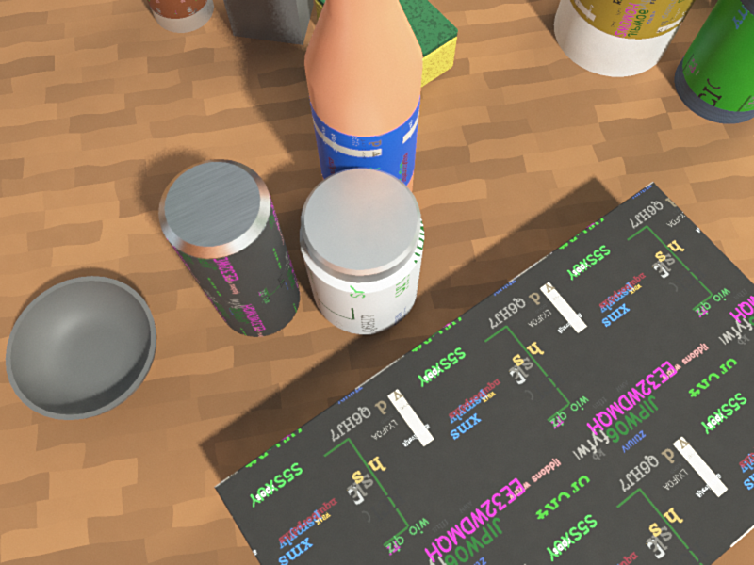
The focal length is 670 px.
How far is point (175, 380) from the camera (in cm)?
42.2
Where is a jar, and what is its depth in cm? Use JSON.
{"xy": [362, 249], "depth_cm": 34.4}
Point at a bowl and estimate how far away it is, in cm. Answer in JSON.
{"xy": [81, 348], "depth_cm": 42.6}
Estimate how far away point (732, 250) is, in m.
0.45
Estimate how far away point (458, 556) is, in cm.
33.6
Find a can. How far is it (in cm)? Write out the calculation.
Pixel: (232, 244)
Edge pixels: (193, 275), (277, 219)
Span in the image = √((277 - 193)² + (275 - 219)²) = 101 px
True span ≈ 5.0 cm
Depth = focal length · true span / span in the image = 670 · 5.0 / 101 = 33.2 cm
